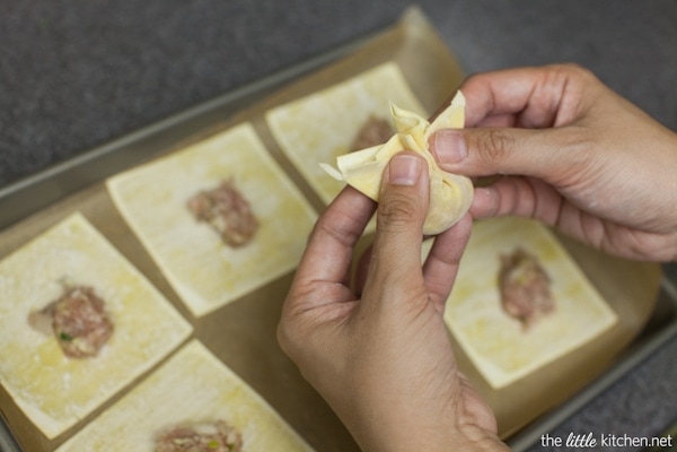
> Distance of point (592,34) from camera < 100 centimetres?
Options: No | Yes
Yes
